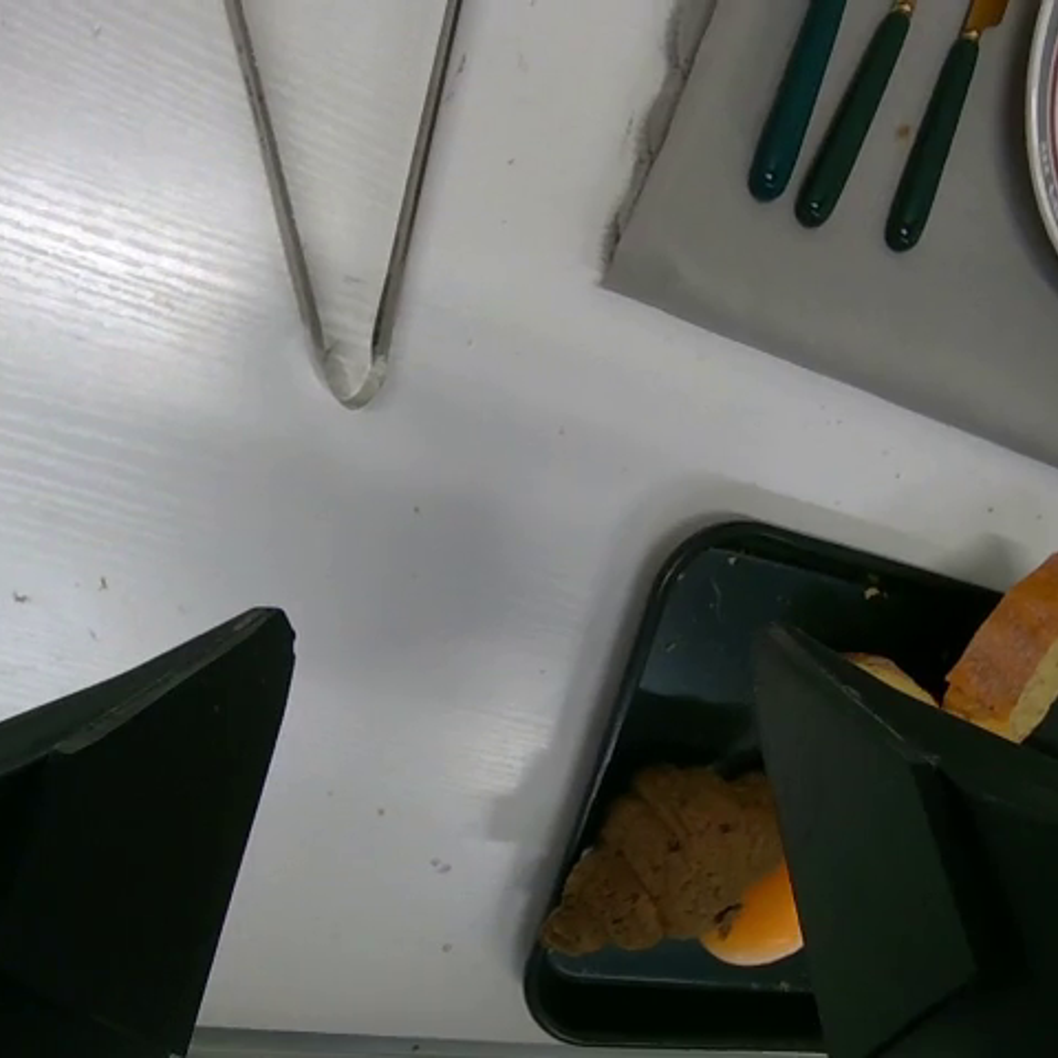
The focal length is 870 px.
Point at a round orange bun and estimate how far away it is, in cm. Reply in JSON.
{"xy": [759, 935], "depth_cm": 35.5}
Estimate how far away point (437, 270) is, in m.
0.300
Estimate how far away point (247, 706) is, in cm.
13.3
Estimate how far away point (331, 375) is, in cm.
29.7
